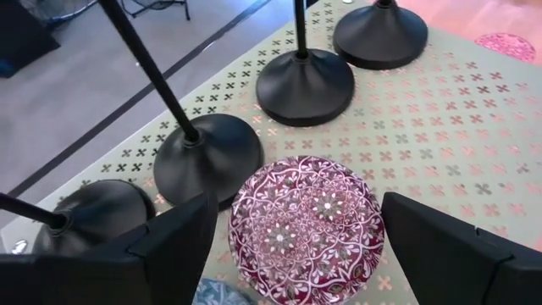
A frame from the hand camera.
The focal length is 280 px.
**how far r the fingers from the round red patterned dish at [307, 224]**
I'd put it at 0.013 m.

